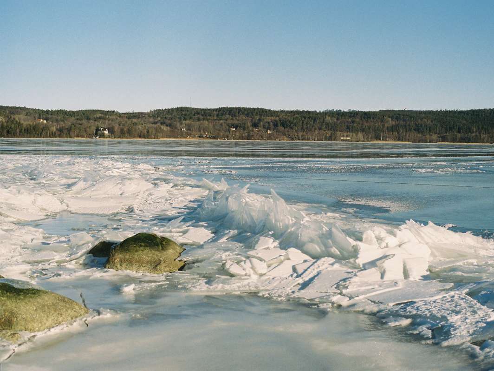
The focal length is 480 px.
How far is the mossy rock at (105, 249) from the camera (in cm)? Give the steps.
Opposite edges: (87, 252), (118, 242)
Physical size ≈ 41.3 cm
Size in pixels = √((118 - 87)² + (252 - 242)²) = 33 px
Depth = focal length · physical size / size in pixels = 480 · 41.3 / 33 = 600.7 cm
